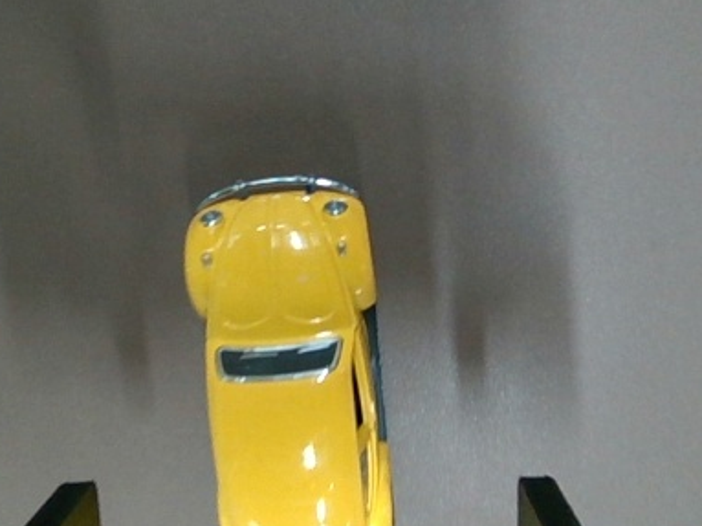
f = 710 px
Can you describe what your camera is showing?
A shiny yellow toy car with a silver bumper sits on a plain grey surface, with two dark gripper tips visible at the bottom corners.

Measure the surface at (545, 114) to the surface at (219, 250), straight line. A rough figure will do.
approx. 89mm

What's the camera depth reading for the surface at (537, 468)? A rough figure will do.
approx. 195mm

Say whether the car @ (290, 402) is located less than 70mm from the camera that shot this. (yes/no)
no

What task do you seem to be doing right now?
I seem to be positioning my open gripper around an object, possibly to pick it up.

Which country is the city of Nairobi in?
Kenya

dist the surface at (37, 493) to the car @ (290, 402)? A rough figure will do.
approx. 91mm

